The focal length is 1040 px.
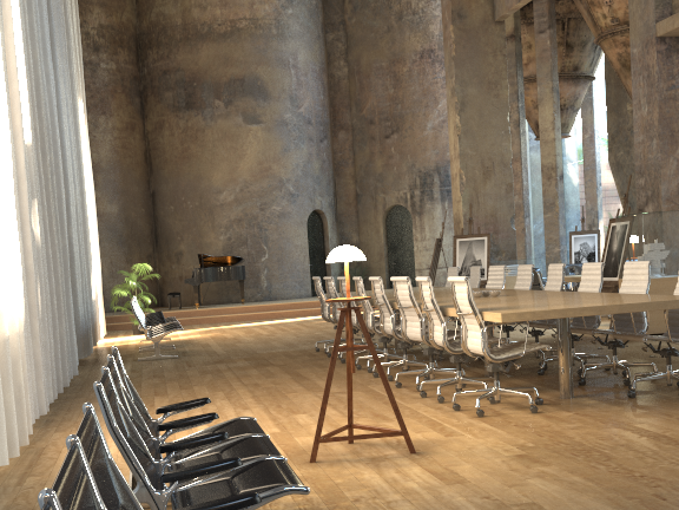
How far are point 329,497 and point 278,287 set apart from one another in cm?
2149

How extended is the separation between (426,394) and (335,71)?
2119 centimetres

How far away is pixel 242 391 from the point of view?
10.0 meters

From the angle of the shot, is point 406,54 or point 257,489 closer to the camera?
point 257,489

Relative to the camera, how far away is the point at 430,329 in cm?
879

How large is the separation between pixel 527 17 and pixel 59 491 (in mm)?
21883

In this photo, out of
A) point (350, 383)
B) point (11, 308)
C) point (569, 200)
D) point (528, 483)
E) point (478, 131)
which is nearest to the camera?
point (528, 483)

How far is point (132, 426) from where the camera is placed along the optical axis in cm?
403

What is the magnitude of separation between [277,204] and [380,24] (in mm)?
5594

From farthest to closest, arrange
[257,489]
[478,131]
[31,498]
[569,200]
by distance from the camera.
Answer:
[569,200], [478,131], [31,498], [257,489]

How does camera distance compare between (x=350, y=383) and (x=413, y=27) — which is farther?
(x=413, y=27)

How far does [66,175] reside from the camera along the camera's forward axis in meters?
14.5

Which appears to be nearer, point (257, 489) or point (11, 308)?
point (257, 489)

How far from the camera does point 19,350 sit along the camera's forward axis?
7059 mm

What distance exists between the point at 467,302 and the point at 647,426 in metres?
1.64

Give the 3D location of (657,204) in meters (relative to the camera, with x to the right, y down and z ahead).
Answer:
(4.28, -0.66, 14.14)

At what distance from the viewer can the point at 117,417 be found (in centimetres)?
372

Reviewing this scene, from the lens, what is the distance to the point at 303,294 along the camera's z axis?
88.4 feet

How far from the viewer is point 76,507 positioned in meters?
1.91

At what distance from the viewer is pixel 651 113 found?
46.6 feet

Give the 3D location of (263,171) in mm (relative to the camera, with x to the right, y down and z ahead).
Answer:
(-1928, -2080, 26552)

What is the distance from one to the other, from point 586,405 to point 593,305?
32.5 inches

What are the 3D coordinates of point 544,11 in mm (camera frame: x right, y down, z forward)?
(3880, -4585, 20237)
